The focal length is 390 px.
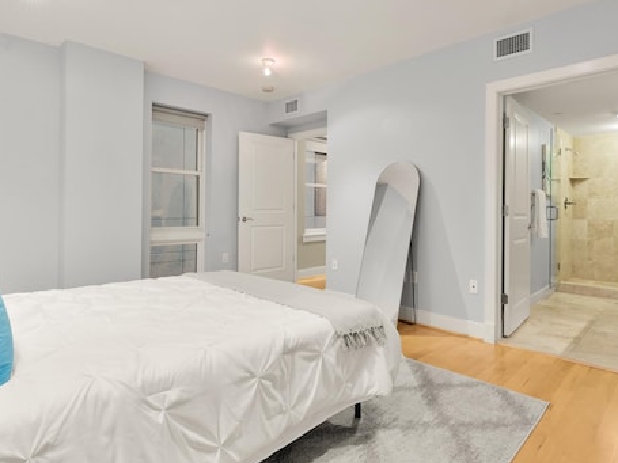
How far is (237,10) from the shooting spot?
9.33 feet

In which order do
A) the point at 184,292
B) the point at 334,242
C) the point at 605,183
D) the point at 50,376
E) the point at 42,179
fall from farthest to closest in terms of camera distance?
the point at 605,183 → the point at 334,242 → the point at 42,179 → the point at 184,292 → the point at 50,376

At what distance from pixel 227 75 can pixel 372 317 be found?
339cm

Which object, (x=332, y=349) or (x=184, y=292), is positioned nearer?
(x=332, y=349)

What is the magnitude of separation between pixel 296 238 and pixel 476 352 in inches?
126

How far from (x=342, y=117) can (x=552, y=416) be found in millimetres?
3309

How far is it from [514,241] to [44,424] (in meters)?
3.41

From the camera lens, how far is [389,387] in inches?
74.2

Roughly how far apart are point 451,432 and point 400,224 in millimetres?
2100

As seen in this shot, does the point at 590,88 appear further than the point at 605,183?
No

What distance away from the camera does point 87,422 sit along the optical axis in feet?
3.62

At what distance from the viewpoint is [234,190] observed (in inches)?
199

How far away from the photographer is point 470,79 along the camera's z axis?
3230 mm

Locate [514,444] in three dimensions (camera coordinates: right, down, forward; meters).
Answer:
(0.96, 0.99, 1.84)

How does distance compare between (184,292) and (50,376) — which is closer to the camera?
(50,376)

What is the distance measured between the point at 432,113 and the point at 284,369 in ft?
9.30

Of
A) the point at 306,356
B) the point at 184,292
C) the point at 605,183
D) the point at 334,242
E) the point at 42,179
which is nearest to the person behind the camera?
the point at 306,356

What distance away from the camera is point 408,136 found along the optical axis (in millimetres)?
3710

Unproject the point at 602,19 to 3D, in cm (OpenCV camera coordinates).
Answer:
(201, -145, 254)

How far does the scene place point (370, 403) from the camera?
87.6 inches

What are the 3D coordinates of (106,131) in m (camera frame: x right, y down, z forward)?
(-1.88, -0.95, 3.68)

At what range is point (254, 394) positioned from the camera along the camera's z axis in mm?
1429

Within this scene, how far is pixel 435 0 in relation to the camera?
8.59ft
